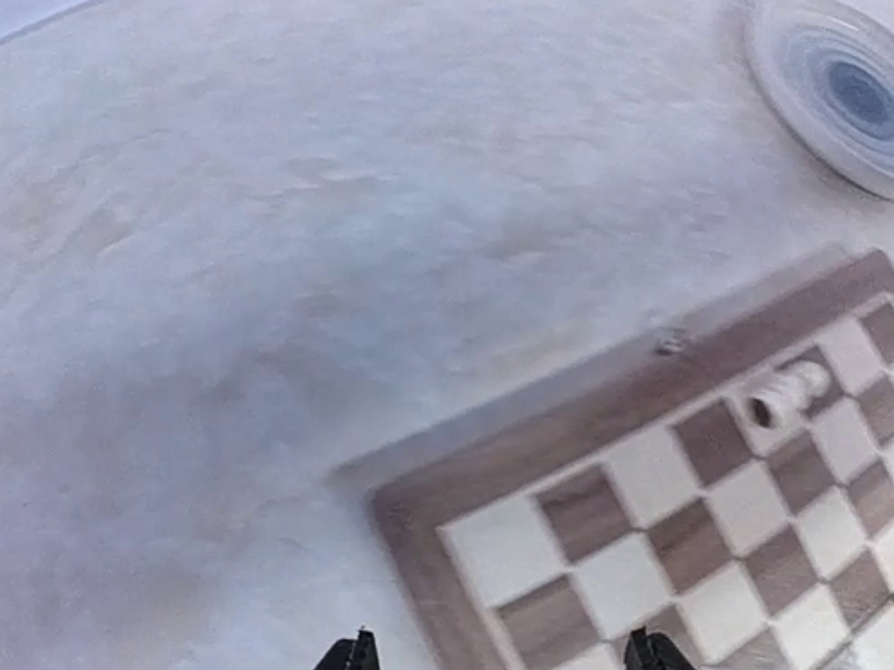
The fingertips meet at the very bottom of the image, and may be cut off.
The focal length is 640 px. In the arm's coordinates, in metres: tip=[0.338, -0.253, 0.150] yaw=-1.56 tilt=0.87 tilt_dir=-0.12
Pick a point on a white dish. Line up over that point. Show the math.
White dish: pixel (858, 96)
Going straight down, the gripper lands at: (446, 636)
Offset right in the image ≈ 0.276 m
Offset up in the image ≈ 0.310 m
Image right, in the arm's axes = (cos(yaw), sin(yaw)) = (cos(-1.56), sin(-1.56)) = (0.011, -1.000)
Image up, in the arm's axes = (-sin(yaw), cos(yaw)) = (1.000, 0.011)
Move = offset right × image right + offset up × image up = 0.276 × (0.011, -1.000) + 0.310 × (1.000, 0.011) = (0.313, -0.273) m
Target = tip + move = (0.338, -0.253) + (0.313, -0.273) = (0.651, -0.526) m
Length of the move = √(0.313² + (-0.273)²) = 0.415 m
Already lined up (within 0.02 m)? 0.415 ≥ 0.02, so no
